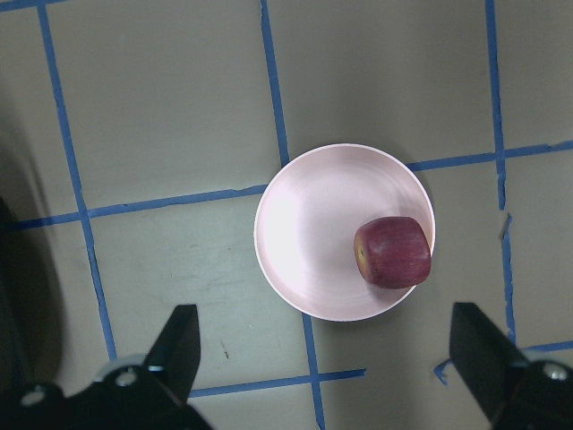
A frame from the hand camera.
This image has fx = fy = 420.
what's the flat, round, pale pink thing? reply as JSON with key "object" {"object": "plate"}
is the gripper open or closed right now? The gripper is open.
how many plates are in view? There is one plate.
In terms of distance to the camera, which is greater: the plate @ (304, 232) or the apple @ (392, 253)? The plate
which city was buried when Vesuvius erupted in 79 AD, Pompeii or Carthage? Pompeii was buried by the eruption of Vesuvius in 79 AD.
